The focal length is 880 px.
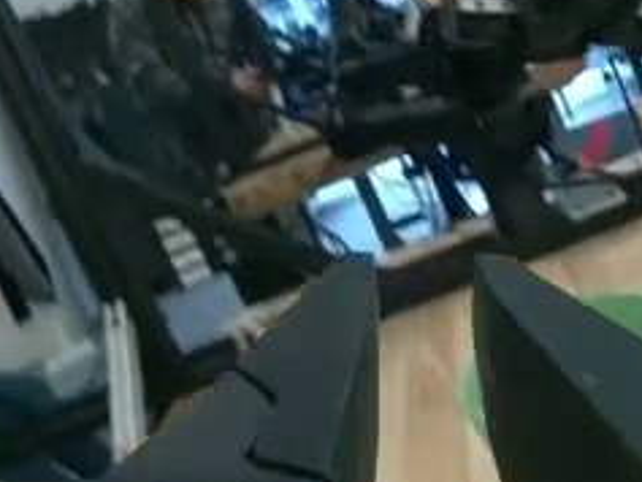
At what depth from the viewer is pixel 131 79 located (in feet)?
7.06

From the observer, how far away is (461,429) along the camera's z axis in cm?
56.6

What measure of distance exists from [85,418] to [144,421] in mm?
96

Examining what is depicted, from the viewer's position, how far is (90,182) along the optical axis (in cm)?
80.3

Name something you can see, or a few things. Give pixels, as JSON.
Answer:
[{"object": "cup", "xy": [637, 320]}]

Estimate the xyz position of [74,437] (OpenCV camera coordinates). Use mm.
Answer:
(-227, 180, 853)

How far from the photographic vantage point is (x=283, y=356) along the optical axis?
3.07 inches

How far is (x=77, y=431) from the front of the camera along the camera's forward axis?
0.85 m

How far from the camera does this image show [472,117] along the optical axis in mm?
744

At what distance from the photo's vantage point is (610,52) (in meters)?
0.59

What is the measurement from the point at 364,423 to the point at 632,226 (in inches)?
28.02

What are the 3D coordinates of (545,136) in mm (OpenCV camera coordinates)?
(197, -91, 759)

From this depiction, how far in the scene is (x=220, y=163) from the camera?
2.23 metres
